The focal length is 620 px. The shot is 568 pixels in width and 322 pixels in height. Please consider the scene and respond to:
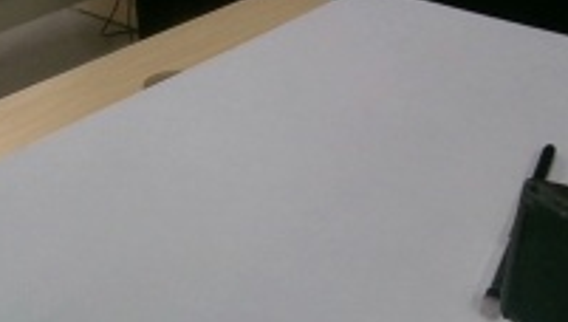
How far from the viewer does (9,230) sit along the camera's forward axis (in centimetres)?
30.2

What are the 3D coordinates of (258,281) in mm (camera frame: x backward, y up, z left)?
(-291, -56, 13)

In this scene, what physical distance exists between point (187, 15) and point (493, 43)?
3.703ft

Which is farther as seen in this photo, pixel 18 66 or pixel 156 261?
pixel 18 66

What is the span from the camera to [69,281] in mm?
277

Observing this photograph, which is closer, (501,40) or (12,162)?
(12,162)

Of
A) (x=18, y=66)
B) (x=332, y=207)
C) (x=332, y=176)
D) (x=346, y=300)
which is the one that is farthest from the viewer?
(x=18, y=66)

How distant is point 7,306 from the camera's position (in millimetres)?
260

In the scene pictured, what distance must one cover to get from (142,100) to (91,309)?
0.634ft

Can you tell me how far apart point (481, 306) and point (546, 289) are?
0.224 metres

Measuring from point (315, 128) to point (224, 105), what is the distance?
0.214ft

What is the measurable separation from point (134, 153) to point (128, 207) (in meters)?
0.051

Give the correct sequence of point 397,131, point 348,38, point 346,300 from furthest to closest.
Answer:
point 348,38, point 397,131, point 346,300

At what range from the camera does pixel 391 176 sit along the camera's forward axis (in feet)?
1.217

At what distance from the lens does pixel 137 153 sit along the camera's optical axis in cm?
36.9

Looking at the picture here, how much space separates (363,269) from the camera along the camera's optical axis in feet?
0.999

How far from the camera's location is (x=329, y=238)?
0.321 metres

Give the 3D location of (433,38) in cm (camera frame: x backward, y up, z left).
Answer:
(-53.9, 10.1, -11.9)

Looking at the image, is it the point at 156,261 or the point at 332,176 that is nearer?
the point at 156,261

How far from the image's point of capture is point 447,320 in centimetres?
28.5

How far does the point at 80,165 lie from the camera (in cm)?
35.5

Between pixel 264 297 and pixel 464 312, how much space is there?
87 millimetres

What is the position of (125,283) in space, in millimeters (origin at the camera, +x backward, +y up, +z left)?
(-280, -58, 75)
